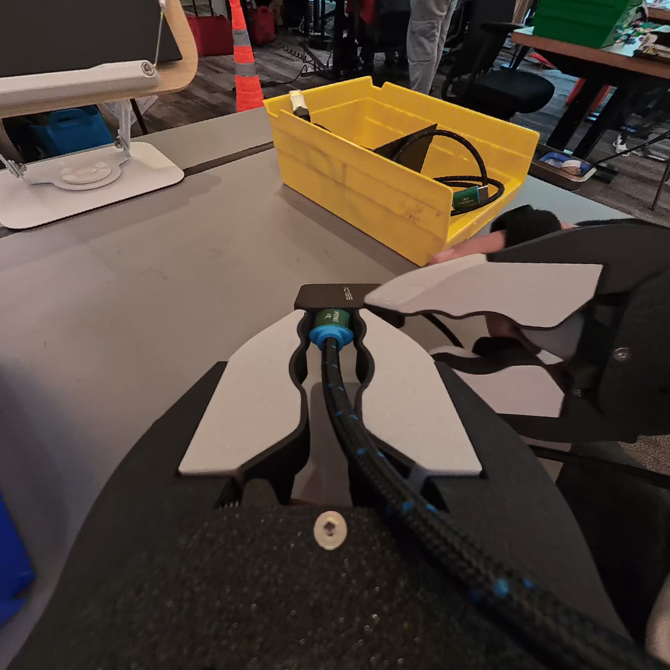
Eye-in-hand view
What is the depth value of the spot at pixel 656,579? Roughly is fine.
24cm

Estimate depth: the spot at pixel 472,385. Roughly is fine.
13cm

Please determine how far apart the spot at pixel 203,399 and the spot at pixel 656,579 are. Roughly is fine.
40cm

What's the distance to the spot at pixel 265,127 from the camera position? Roughly is fine.
56cm

What distance separates the spot at pixel 203,399 from the camera? Roughly is fine.
8cm

